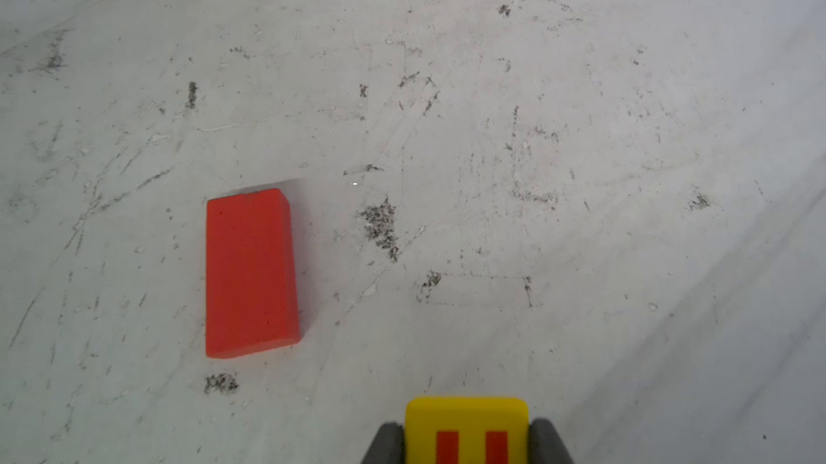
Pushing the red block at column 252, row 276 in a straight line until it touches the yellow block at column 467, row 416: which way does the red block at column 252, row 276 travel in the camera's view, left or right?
right
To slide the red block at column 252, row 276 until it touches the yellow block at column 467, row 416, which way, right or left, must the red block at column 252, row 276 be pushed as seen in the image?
right
